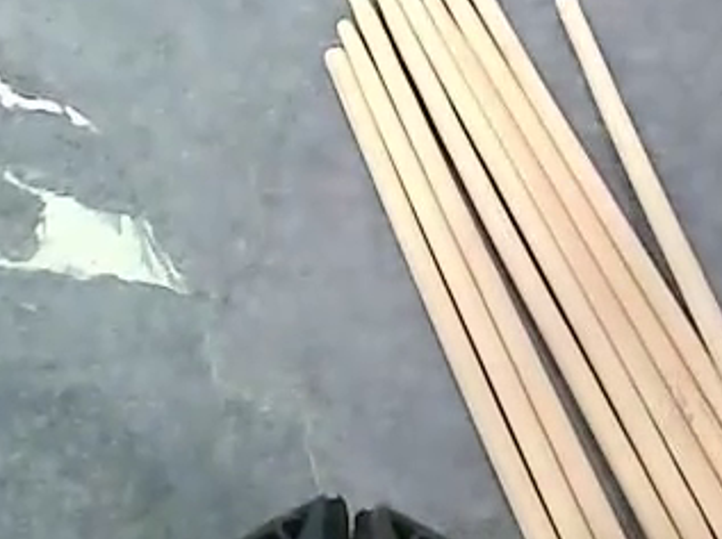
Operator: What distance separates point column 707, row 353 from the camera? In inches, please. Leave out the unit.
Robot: 8.4
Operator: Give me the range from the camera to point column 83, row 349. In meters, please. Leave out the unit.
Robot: 0.240
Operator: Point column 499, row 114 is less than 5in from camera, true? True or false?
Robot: false
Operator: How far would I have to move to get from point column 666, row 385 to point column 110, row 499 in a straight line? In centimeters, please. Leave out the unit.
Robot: 12.0
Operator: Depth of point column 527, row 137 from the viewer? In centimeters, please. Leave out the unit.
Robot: 25.4
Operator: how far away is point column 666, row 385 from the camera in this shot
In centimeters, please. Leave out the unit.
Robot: 21.1
